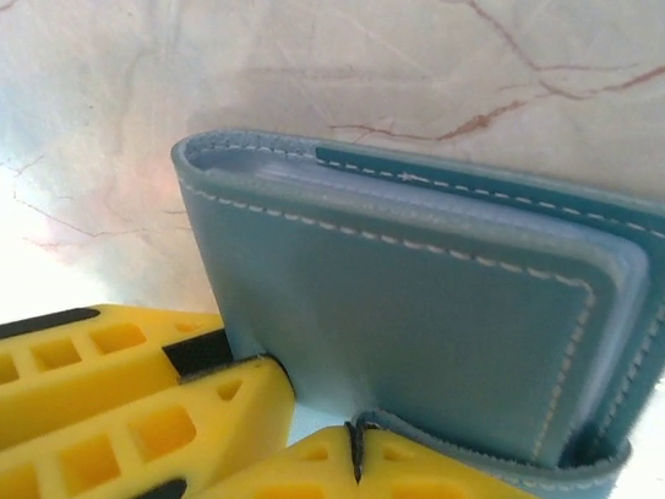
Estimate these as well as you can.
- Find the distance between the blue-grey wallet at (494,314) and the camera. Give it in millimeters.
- I'd say 63 mm.
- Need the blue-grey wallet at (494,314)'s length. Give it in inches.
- Approximately 3.2 in.
